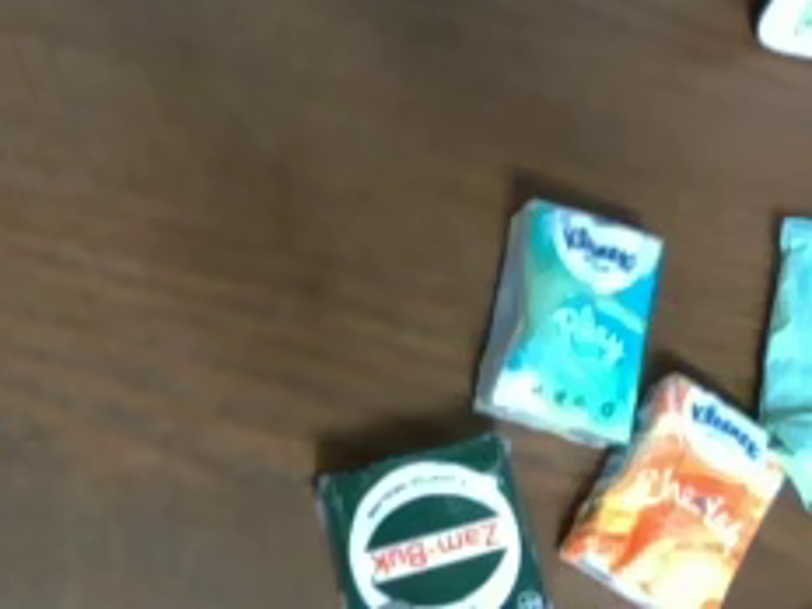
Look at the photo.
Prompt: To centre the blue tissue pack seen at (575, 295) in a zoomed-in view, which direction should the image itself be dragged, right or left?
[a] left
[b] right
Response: [a] left

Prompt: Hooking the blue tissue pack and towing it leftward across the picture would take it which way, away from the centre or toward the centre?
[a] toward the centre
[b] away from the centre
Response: [a] toward the centre

